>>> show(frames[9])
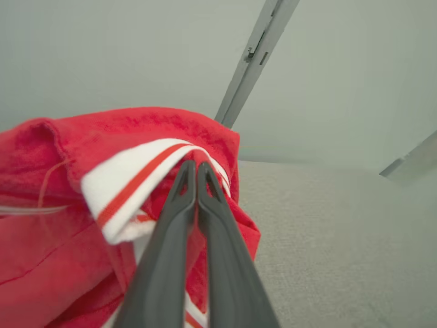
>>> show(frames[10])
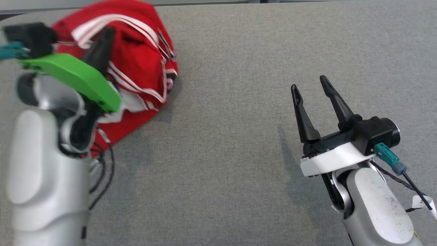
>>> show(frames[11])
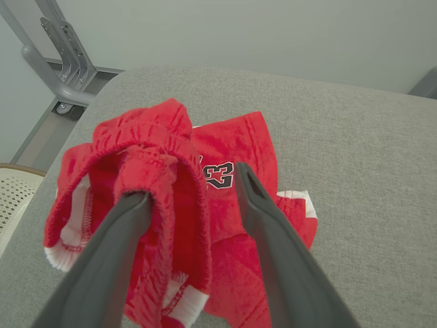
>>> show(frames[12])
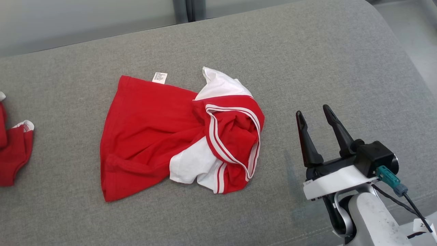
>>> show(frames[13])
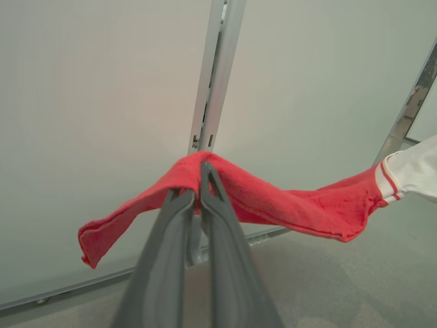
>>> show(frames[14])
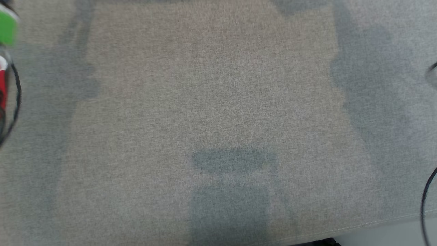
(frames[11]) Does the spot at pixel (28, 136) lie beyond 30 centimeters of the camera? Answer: yes
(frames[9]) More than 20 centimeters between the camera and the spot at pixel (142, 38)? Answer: yes
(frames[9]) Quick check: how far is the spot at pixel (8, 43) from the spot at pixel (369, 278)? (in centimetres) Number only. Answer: 73.6
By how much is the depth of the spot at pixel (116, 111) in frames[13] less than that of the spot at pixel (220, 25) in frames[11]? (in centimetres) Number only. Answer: 7.4
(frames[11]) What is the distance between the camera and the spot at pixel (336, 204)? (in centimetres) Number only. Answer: 19.7
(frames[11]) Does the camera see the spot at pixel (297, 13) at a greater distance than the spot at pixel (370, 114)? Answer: yes
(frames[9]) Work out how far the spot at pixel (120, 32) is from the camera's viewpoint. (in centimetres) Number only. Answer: 40.4
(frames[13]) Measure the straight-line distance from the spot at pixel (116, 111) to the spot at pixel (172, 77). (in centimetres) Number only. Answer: 12.8
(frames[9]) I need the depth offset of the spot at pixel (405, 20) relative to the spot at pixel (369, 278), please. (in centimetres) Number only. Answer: 22.9
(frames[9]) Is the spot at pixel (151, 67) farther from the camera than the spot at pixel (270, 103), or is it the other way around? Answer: spot at pixel (270, 103)
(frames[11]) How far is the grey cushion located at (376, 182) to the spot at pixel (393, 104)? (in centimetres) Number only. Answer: 11.5
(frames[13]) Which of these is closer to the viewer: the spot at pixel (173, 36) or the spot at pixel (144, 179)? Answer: spot at pixel (173, 36)
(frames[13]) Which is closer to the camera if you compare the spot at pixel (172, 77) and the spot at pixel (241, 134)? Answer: spot at pixel (172, 77)
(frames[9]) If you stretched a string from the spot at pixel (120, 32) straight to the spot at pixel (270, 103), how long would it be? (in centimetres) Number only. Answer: 45.3
